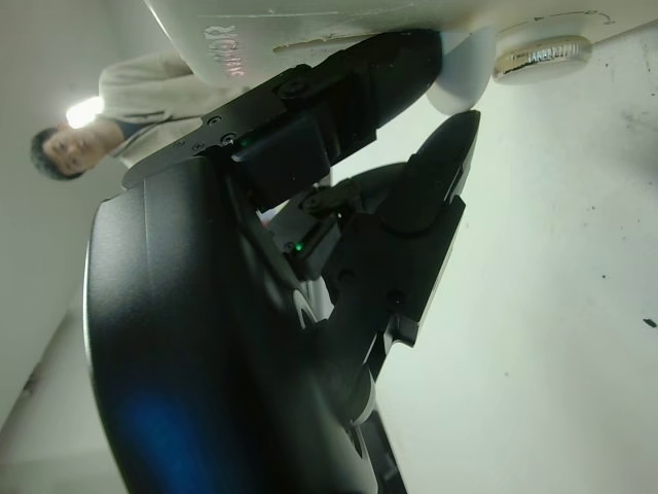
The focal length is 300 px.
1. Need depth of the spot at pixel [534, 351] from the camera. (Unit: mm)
The camera is 139 millimeters from the spot at pixel [534, 351].
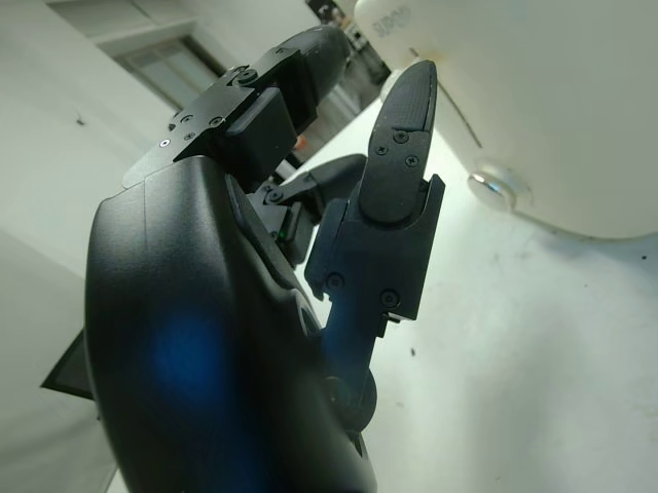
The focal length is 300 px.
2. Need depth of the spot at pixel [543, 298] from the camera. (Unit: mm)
The camera is 151 millimeters from the spot at pixel [543, 298].
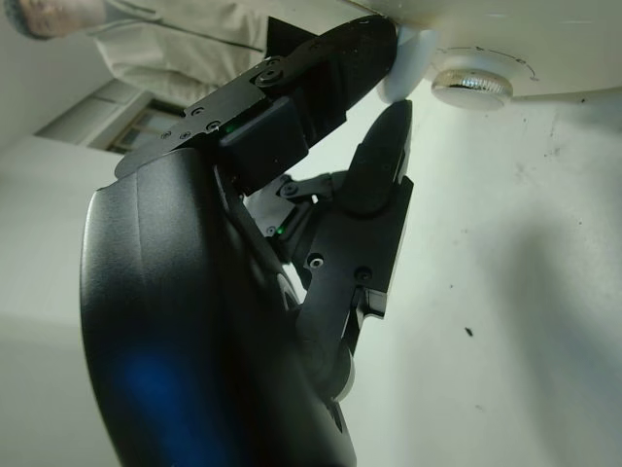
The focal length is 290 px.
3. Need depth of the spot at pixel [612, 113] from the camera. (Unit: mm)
The camera is 72 millimeters from the spot at pixel [612, 113].
